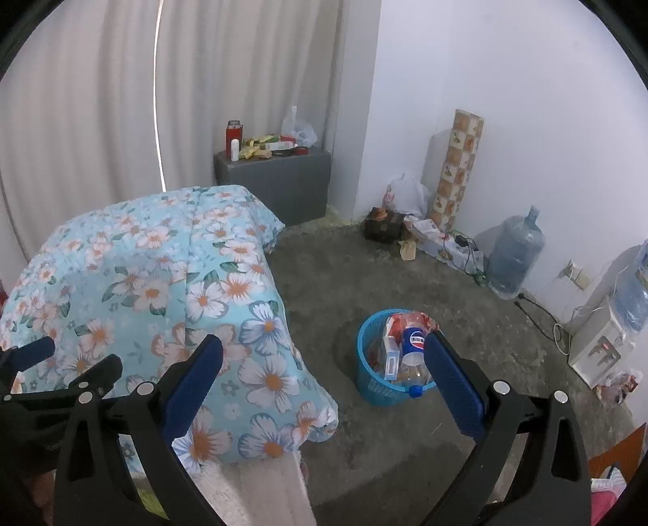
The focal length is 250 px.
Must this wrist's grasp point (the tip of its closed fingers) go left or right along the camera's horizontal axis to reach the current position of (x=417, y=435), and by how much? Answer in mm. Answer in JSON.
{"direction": "right", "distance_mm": 291}

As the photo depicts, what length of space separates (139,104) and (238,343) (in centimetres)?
121.9

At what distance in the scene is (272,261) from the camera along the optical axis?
3.820 ft

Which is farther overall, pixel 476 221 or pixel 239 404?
pixel 476 221

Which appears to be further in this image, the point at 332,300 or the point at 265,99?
the point at 265,99

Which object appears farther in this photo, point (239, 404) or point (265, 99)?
point (265, 99)

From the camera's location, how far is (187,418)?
66 mm

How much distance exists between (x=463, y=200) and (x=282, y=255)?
3.777ft

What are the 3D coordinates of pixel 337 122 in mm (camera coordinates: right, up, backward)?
(99, 864, -1313)

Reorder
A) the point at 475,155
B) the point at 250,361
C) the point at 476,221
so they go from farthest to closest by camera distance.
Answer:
the point at 476,221 > the point at 475,155 > the point at 250,361

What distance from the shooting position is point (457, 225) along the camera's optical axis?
1.437 metres

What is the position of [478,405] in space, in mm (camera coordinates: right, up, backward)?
(50, -44, -58)

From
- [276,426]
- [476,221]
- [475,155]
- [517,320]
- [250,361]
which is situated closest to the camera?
[276,426]

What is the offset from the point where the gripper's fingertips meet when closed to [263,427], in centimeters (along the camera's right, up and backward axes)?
(-5.6, -11.5, -6.5)

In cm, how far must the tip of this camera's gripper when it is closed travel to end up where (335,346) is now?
74.4

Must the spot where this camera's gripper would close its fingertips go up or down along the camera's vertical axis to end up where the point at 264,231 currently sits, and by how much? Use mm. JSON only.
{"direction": "up", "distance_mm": 141}

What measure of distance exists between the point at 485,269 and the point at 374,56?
1268 millimetres

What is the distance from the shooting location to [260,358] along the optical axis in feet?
0.822

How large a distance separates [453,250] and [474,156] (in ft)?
1.823

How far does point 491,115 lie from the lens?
97.7 centimetres

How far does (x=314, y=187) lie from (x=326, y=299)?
0.663 m

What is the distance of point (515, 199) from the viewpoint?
1.043 meters

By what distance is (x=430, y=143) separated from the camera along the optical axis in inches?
55.94

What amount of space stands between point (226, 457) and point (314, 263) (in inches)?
40.53

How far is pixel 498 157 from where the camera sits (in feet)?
3.440

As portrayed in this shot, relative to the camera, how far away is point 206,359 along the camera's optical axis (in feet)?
0.294

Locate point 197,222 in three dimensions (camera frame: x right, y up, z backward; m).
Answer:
(-0.249, 0.088, -0.450)
